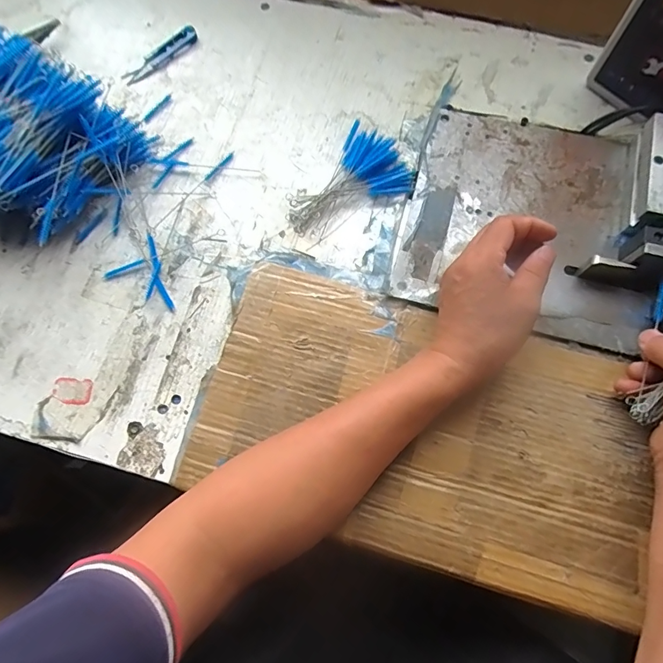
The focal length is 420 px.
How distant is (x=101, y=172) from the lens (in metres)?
0.425

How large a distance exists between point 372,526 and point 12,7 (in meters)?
0.774

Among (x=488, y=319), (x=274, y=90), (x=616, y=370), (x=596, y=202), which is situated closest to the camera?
(x=488, y=319)

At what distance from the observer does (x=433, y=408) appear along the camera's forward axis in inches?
12.87

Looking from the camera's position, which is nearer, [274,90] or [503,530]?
[503,530]

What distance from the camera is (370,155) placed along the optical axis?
1.443 feet

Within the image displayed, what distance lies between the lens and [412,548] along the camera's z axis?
34.1cm

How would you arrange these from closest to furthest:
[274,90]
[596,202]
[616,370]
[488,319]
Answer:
[488,319] → [616,370] → [596,202] → [274,90]

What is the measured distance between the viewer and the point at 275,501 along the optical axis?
0.291 meters

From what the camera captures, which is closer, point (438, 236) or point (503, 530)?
point (503, 530)

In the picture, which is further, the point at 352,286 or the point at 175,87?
the point at 175,87

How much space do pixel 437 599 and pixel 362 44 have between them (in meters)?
0.621

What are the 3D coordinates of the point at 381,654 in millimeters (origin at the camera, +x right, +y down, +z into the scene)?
(47, 304, 398)

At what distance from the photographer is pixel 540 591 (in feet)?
1.080

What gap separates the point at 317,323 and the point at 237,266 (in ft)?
0.336

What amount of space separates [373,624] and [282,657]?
8.9cm

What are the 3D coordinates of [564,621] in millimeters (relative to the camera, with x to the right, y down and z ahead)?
(210, 261, 380)

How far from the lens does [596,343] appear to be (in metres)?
0.378

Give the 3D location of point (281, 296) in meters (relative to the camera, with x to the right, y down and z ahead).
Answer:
(-0.048, -0.034, 0.407)

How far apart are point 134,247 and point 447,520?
0.391 m

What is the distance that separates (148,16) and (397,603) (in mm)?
747

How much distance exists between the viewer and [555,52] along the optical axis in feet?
1.620

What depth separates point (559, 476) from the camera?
0.351 meters
